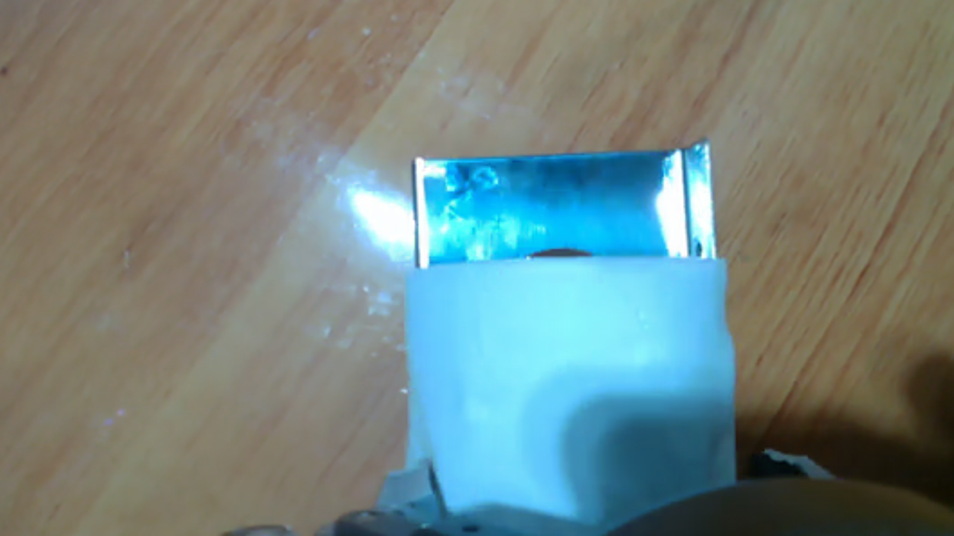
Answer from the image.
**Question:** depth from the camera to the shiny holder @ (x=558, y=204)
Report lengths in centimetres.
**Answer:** That's 28.9 centimetres.

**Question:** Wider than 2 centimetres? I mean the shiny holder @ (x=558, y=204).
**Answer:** yes

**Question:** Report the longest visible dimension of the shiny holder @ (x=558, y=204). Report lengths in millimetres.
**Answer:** It's about 104 millimetres long.

